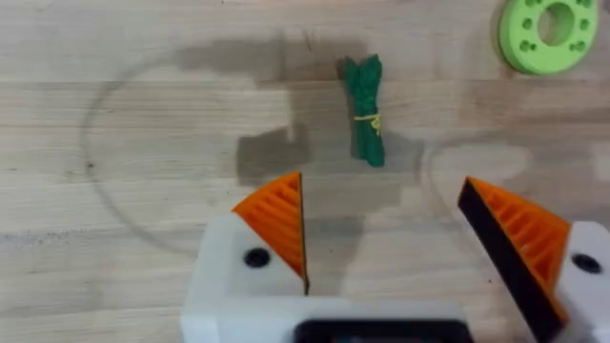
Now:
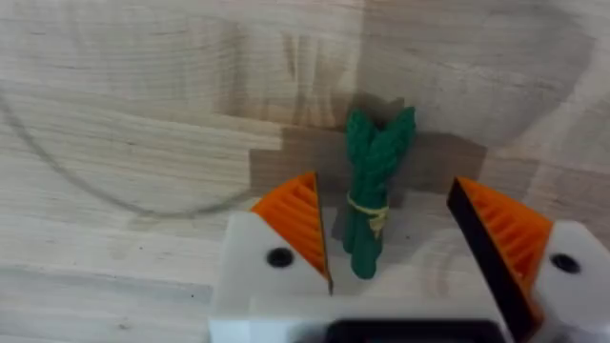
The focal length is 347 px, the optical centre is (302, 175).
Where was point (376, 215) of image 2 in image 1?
[374, 119]
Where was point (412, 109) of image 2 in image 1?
[376, 55]
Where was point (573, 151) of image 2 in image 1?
[472, 70]
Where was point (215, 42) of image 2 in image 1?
[269, 41]
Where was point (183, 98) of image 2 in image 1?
[253, 76]
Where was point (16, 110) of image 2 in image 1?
[159, 100]
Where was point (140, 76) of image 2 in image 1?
[230, 67]
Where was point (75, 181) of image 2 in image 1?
[188, 144]
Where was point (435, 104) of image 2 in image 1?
[388, 55]
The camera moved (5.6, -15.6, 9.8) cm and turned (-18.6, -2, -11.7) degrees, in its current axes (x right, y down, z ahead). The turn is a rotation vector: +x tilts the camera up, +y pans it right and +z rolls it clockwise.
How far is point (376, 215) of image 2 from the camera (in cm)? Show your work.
Same point in image 1: (374, 119)
Lens distortion: small
Corrected for the turn = (374, 119) rotated by (18.6, 2, 11.7) degrees = (419, 12)
Disparity in y = 12 - 215 = -203 px
Pixels from centre = 12 - 175 = -163 px
Depth = (focal length * move down - pixels from centre * move ahead) / disparity = (347 * (-15.6) - (-163) * 9.8) / (-203) = (-5413.2 - (-1597.4)) / (-203) = -3815.8 / (-203) = 18.8 cm
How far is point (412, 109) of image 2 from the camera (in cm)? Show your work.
Same point in image 1: (376, 55)
Lens distortion: small
Corrected for the turn = (376, 55) rotated by (18.6, 2, 11.7) degrees = (444, -70)
Disparity in y = -70 - 109 = -179 px
Pixels from centre = -70 - 175 = -245 px
Depth = (focal length * move down - pixels from centre * move ahead) / disparity = (347 * (-15.6) - (-245) * 9.8) / (-179) = (-5413.2 - (-2401)) / (-179) = -3012.2 / (-179) = 16.8 cm
